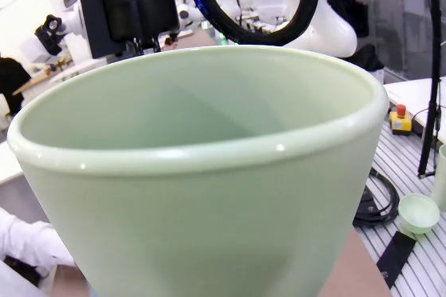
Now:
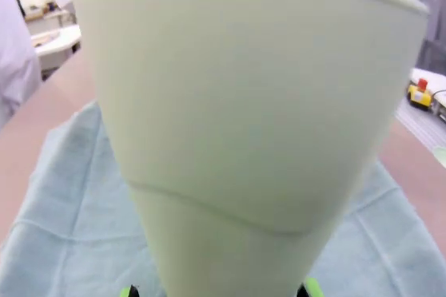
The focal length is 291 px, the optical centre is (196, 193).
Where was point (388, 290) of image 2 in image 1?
out of view
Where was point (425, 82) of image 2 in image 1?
[404, 108]
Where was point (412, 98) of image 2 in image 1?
[393, 127]
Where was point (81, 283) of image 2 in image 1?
out of view
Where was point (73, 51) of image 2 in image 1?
hidden
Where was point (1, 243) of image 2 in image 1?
out of view
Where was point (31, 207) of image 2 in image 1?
out of view
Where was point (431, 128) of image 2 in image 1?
[411, 159]
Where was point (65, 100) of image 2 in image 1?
hidden
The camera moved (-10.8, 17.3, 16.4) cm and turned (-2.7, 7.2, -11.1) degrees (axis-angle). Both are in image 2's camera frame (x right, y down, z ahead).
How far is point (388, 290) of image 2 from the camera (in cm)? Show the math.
Same point in image 1: out of view, so can't triangulate
Estimated depth: about 15.6 cm
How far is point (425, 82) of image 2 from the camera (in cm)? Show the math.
Same point in image 1: (404, 108)
Lens distortion: too large to triangulate
Estimated depth: about 69.6 cm
